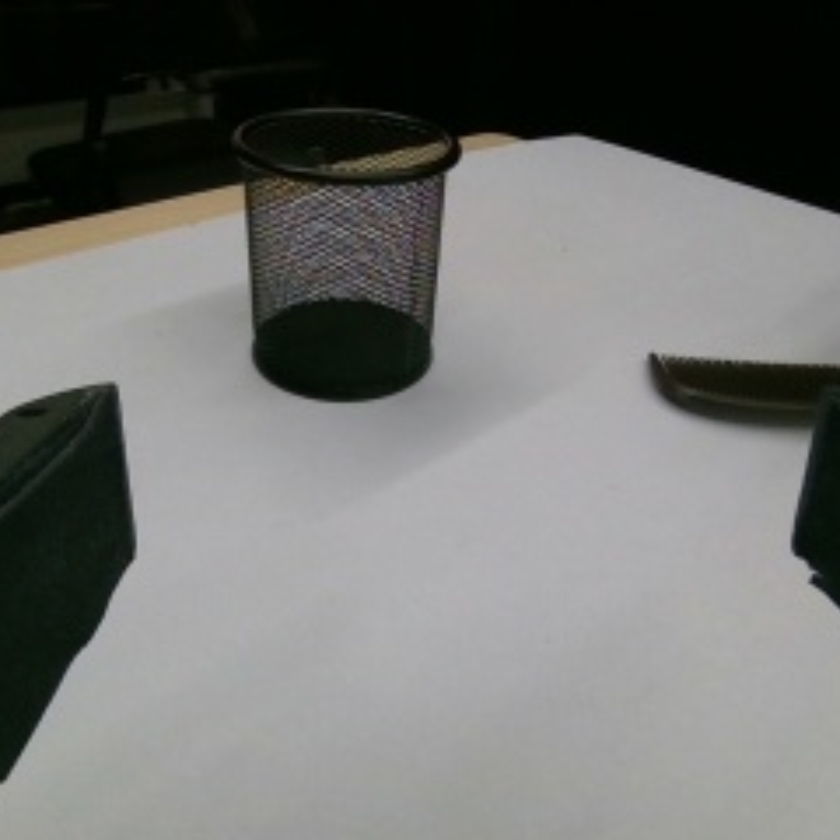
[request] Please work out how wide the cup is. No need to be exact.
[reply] I'd estimate 8 centimeters.
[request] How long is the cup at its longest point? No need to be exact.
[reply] About 13 centimeters.
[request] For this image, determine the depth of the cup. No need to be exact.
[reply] I'd estimate 29 centimeters.
